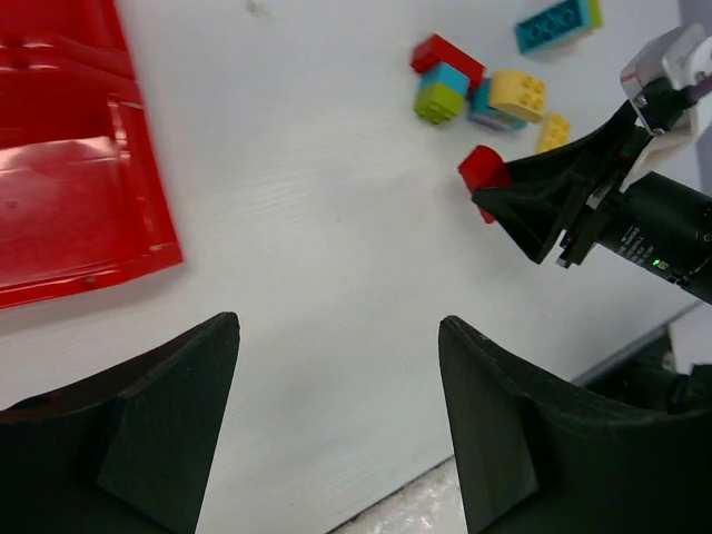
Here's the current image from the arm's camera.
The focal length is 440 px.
In the pointing direction, the distance still to close between the jaws and the yellow square brick near (x=517, y=94) is 0.290 metres.
The approach-axis offset between the TCP and the lime green brick near (x=438, y=102) is 0.275 metres.
